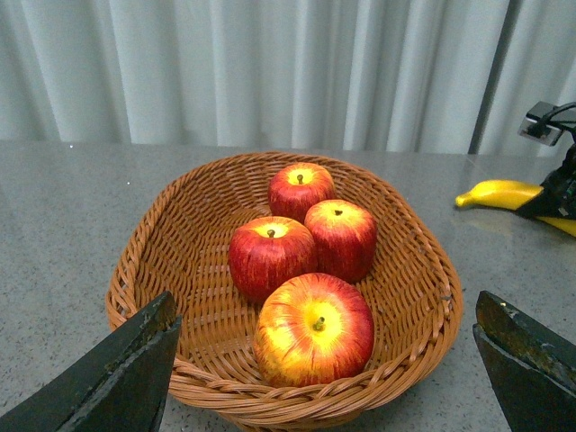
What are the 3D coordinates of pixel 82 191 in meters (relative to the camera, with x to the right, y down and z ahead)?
(-0.287, -0.042, 0.498)

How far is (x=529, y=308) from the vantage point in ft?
1.051

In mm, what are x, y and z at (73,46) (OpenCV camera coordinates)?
(-369, -302, 613)

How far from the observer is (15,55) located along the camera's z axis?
64.6cm

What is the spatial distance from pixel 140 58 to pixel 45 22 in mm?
151

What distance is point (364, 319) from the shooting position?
8.05 inches

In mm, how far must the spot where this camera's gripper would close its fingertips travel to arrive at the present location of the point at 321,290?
114

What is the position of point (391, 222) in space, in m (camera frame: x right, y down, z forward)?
(0.099, 0.001, 0.341)

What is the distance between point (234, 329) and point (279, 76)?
0.508 metres

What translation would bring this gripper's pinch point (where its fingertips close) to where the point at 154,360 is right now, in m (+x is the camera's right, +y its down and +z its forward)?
(-0.040, 0.011, -0.018)

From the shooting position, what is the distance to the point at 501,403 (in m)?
0.090

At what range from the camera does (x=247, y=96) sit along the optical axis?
650 mm

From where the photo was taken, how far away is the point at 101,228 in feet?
1.361

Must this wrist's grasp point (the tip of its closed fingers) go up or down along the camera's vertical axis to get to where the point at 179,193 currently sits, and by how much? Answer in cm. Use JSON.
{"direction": "up", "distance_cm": 5.0}

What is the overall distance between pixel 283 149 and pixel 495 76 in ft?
1.309

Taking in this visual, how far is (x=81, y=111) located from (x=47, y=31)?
0.133 metres

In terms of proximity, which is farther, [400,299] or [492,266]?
[492,266]

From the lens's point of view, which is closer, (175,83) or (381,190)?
(381,190)

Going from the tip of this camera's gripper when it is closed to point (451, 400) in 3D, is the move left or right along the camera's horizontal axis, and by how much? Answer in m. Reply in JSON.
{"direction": "right", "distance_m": 0.101}

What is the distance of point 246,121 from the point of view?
0.674 m

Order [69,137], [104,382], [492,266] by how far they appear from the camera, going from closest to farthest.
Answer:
[104,382] < [492,266] < [69,137]

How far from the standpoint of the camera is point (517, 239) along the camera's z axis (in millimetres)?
421

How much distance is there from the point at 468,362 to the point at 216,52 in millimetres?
570

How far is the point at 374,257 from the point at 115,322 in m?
0.225

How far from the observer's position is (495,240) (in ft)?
1.371

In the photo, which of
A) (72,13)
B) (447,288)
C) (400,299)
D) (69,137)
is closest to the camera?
(447,288)

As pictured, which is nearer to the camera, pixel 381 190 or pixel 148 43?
pixel 381 190
